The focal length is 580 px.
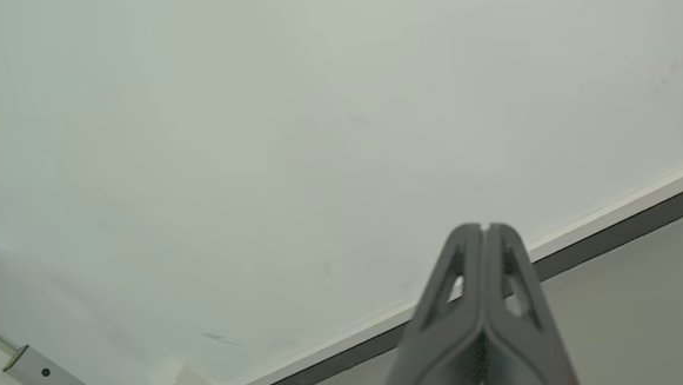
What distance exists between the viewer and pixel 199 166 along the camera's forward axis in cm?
87.5

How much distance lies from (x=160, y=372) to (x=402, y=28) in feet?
2.65

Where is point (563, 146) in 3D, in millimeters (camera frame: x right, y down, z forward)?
(288, -63, 724)

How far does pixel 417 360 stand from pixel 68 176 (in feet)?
3.10

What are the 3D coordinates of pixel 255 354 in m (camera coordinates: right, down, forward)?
(-0.147, 0.287, 1.083)

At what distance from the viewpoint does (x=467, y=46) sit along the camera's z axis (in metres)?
0.69

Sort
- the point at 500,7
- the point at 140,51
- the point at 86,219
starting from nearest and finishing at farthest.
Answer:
the point at 500,7 → the point at 140,51 → the point at 86,219

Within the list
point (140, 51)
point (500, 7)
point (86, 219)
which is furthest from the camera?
point (86, 219)

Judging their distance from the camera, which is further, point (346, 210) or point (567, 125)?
point (346, 210)

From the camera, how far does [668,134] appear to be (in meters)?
0.68

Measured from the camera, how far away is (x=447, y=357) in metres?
0.08

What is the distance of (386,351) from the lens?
1.00 m

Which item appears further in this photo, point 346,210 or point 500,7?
point 346,210

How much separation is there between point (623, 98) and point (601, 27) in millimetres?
98

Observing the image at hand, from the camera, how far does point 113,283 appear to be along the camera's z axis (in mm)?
1048

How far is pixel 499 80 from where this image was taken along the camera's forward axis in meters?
0.70

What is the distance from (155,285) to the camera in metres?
1.03

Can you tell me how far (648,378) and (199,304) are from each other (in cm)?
72.4

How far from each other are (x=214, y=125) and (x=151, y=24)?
141 mm

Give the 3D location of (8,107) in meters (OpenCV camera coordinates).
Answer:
(-0.432, -0.112, 0.892)

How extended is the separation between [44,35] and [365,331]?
23.70 inches

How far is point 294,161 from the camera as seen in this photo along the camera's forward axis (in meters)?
0.84

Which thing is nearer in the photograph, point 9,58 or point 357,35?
point 357,35
